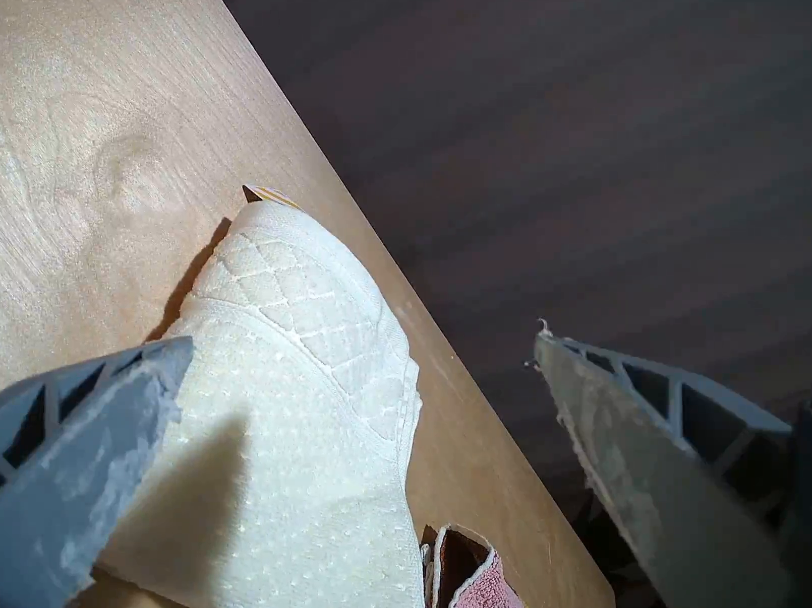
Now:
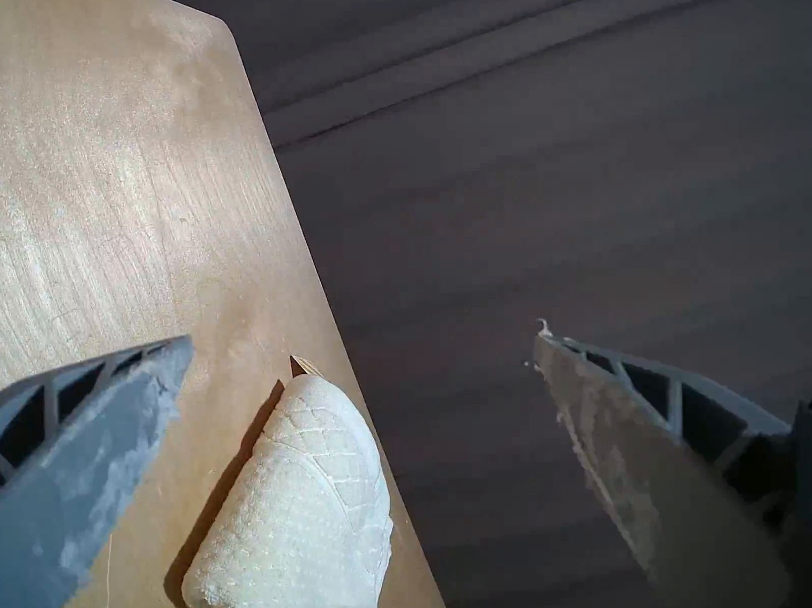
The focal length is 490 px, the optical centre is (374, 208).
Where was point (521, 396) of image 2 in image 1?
[568, 206]
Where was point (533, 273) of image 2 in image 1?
[564, 64]
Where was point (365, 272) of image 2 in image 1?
[373, 103]
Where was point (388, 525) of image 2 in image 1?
[410, 370]
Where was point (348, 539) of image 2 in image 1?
[339, 407]
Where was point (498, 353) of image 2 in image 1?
[536, 164]
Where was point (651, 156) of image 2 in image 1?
out of view
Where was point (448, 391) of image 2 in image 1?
[487, 214]
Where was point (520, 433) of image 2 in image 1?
[572, 246]
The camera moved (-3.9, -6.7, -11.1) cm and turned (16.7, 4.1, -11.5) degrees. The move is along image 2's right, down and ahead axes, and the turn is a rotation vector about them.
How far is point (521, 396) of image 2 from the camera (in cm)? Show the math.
In image 1: (568, 206)
Lens distortion: small
With the camera's turn undone = (568, 206) rotated by (-16.7, -4.1, 11.5) degrees = (519, 387)
Disparity in y = 387 - 396 = -9 px, too small to triangulate
Estimated depth ≈ 103.7 cm
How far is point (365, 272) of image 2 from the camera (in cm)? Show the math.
In image 1: (373, 103)
Lens distortion: small
With the camera's turn undone = (373, 103) rotated by (-16.7, -4.1, 11.5) degrees = (345, 245)
Disparity in y = 245 - 272 = -27 px
Pixels from centre = 245 - 208 = 37 px
Depth = (focal length * move down - pixels from centre * move ahead) / disparity = (490 * (-6.7) - 37 * (-11.1)) / (-27) = (-3283 - (-410.7)) / (-27) = -2872.3 / (-27) = 106.4 cm
